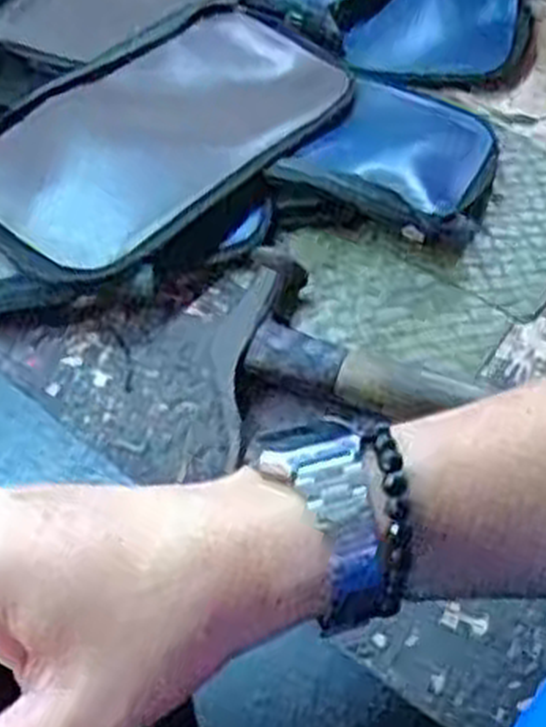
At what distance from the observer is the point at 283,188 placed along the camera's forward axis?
1.824 ft

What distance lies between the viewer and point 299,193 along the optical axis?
21.87 inches

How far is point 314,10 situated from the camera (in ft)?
2.109

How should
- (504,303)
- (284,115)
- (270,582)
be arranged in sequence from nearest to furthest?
(270,582) → (504,303) → (284,115)

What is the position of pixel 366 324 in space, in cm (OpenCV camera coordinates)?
(4.6, -1.9, 52.9)

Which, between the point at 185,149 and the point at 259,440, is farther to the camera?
the point at 185,149

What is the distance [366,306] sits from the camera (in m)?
0.534

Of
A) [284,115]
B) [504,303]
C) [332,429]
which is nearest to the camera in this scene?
[332,429]

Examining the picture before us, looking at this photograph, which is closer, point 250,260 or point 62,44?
point 250,260

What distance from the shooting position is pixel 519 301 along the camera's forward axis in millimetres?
533

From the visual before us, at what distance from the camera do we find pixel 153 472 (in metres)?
0.482

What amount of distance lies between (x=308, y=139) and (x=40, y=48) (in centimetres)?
16.7

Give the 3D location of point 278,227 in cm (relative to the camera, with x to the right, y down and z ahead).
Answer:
(0.3, -7.1, 56.1)

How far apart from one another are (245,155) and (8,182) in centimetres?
12.1

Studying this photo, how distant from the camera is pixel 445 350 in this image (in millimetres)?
520

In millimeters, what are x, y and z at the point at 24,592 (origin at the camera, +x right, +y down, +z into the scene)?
(-63, 58, 287)

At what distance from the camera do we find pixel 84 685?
0.953 ft

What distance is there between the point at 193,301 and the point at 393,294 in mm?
100

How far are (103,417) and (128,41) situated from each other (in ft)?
0.750

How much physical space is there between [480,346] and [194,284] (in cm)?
14.6

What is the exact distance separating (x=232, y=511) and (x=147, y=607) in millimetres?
36

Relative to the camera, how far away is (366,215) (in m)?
0.551
